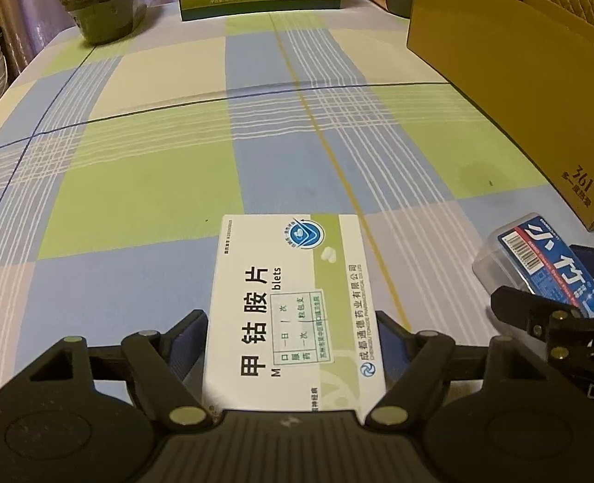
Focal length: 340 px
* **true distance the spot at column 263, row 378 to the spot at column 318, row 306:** 3.7 cm
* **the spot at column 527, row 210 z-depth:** 21.8 cm
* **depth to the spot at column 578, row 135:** 19.2 cm
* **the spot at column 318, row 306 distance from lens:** 13.9 cm
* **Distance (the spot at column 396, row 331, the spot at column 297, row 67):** 31.1 cm
